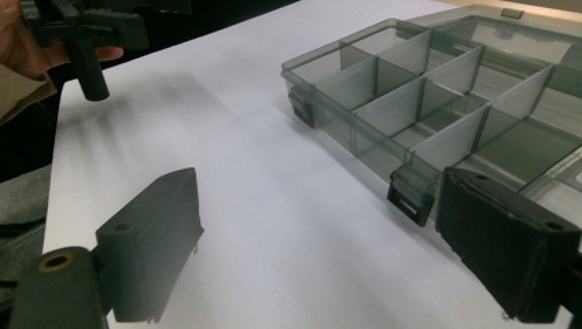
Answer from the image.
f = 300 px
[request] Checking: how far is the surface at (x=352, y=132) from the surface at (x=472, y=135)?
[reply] The distance from the surface at (x=352, y=132) to the surface at (x=472, y=135) is 75 millimeters.
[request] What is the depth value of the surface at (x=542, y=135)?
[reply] The surface at (x=542, y=135) lies at roughly 158 millimeters from the camera.
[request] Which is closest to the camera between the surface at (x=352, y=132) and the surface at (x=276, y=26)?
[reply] Between the surface at (x=352, y=132) and the surface at (x=276, y=26), the one more in the foreground is the surface at (x=352, y=132).
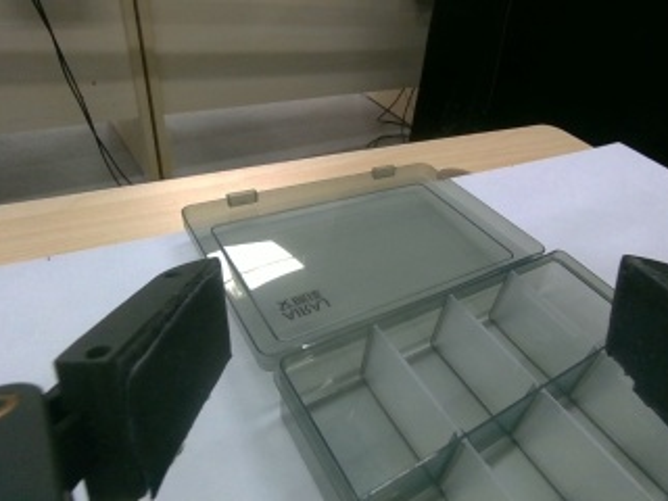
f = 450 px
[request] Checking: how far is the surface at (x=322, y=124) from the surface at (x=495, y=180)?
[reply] The distance from the surface at (x=322, y=124) to the surface at (x=495, y=180) is 1740 millimeters.
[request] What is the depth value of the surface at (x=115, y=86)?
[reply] The surface at (x=115, y=86) lies at roughly 1276 millimeters from the camera.
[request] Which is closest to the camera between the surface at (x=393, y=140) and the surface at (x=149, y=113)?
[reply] Between the surface at (x=393, y=140) and the surface at (x=149, y=113), the one more in the foreground is the surface at (x=149, y=113).
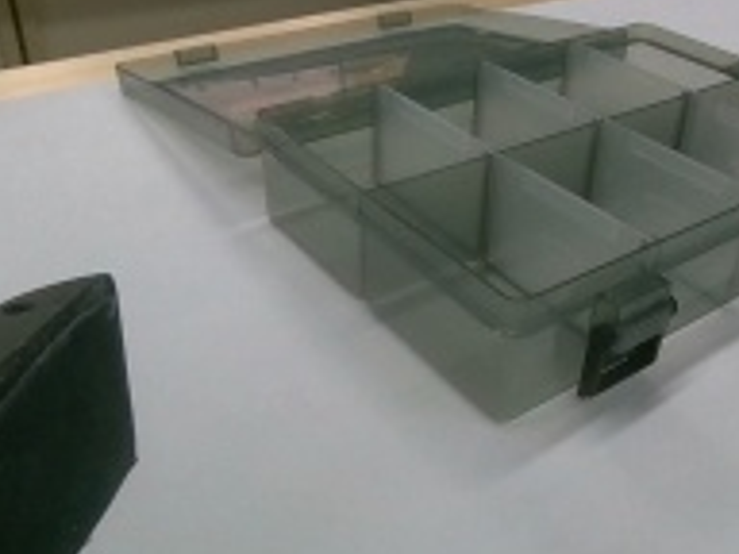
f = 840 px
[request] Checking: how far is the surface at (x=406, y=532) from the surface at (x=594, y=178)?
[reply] The distance from the surface at (x=406, y=532) to the surface at (x=594, y=178) is 149 millimeters.
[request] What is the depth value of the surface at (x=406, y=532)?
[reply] The surface at (x=406, y=532) lies at roughly 188 millimeters from the camera.
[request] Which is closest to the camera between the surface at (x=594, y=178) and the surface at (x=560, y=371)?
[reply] Between the surface at (x=594, y=178) and the surface at (x=560, y=371), the one more in the foreground is the surface at (x=560, y=371).
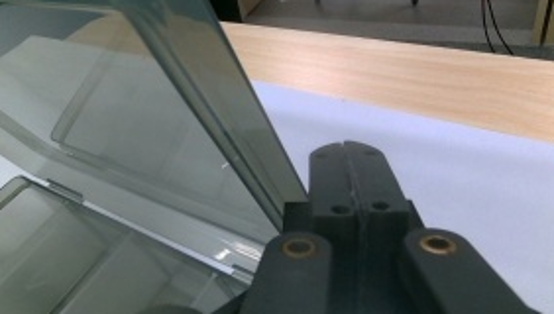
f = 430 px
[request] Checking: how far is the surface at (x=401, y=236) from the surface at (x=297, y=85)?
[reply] The distance from the surface at (x=401, y=236) to the surface at (x=297, y=85) is 275 millimeters.
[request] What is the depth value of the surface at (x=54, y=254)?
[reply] The surface at (x=54, y=254) lies at roughly 216 millimeters from the camera.
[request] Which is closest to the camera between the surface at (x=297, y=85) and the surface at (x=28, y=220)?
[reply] Between the surface at (x=297, y=85) and the surface at (x=28, y=220), the one more in the foreground is the surface at (x=28, y=220).
